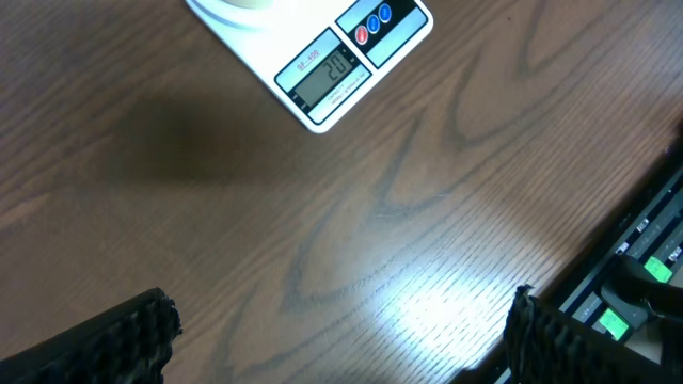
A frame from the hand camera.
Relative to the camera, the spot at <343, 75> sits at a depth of 300 millimeters.
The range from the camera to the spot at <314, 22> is 294 millimeters.
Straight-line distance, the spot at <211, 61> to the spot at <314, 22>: 98 millimeters.
